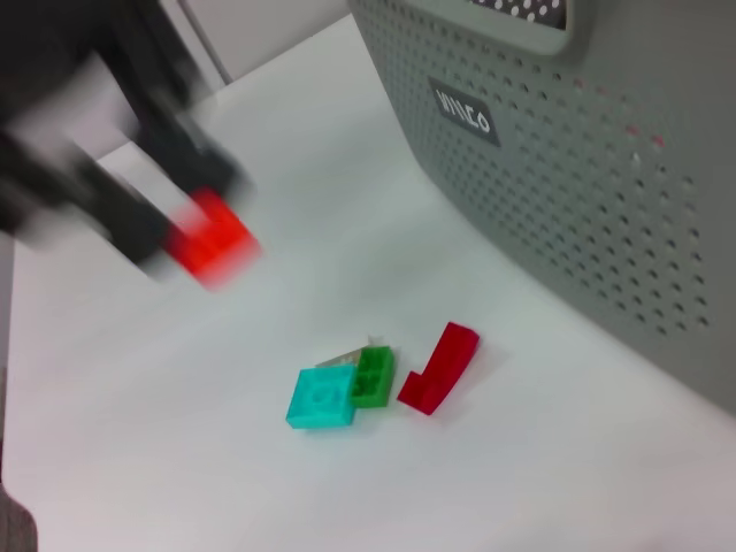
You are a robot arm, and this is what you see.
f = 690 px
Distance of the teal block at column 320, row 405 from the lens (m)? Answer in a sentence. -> The depth of the teal block at column 320, row 405 is 0.343m.
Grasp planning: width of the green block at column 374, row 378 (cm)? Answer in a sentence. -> The real-world width of the green block at column 374, row 378 is close to 1.8cm.
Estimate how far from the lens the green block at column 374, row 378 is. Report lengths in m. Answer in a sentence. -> Seen from the camera, the green block at column 374, row 378 lies at a depth of 0.347m.
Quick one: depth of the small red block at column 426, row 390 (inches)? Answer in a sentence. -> The small red block at column 426, row 390 has a depth from the camera of 12.9in.
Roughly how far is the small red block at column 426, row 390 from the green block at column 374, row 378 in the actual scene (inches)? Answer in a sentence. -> Measured in 3D, the distance from the small red block at column 426, row 390 to the green block at column 374, row 378 is 1.2in.
